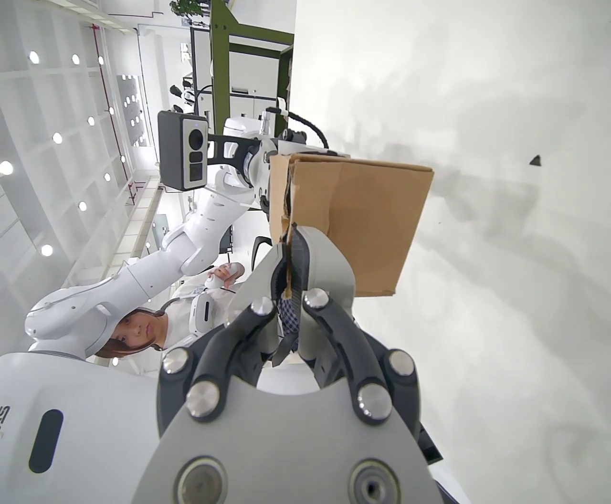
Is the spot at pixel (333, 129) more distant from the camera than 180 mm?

Yes.

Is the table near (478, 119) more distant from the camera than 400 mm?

No.

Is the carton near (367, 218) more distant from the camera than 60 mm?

Yes.

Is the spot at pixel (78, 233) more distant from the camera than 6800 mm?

No.

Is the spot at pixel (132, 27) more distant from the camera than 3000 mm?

Yes.

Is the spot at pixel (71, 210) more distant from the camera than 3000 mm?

Yes.

